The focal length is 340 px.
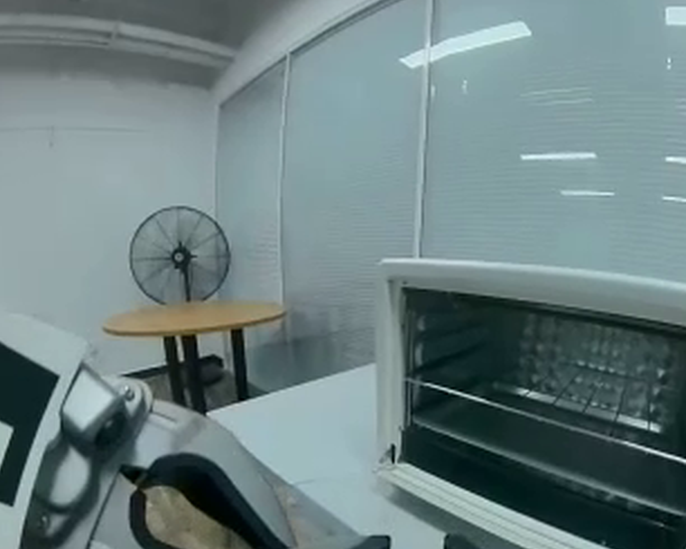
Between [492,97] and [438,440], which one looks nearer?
[438,440]

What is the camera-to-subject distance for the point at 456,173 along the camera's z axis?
131.3 centimetres

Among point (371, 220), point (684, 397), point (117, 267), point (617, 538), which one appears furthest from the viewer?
point (117, 267)

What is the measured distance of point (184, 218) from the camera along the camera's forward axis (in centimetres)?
286.5

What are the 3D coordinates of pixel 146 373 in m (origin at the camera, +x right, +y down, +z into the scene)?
(-1.803, 0.790, 2.879)

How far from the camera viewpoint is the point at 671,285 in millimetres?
162

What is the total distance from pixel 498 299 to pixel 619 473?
0.687ft

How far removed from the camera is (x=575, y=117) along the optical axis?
3.132ft

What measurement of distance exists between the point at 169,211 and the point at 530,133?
265.4 cm

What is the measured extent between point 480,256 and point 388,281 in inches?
39.21

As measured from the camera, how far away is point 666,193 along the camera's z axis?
735 millimetres

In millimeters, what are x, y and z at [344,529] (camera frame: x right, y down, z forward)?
(-10, 265, 293)

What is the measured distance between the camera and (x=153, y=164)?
290.3 centimetres

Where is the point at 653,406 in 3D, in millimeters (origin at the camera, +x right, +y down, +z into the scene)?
(406, 152, 304)

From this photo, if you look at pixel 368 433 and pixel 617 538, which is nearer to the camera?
pixel 617 538

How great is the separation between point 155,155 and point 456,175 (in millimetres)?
2670

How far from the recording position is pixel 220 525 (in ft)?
0.536

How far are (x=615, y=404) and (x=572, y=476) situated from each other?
0.691 ft

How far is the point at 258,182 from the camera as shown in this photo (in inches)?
98.64

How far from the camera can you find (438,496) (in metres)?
0.294

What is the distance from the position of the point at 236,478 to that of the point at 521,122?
1.335 metres

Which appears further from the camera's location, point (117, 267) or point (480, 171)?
point (117, 267)

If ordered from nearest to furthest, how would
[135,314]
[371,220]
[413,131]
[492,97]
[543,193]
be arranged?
1. [543,193]
2. [492,97]
3. [413,131]
4. [371,220]
5. [135,314]
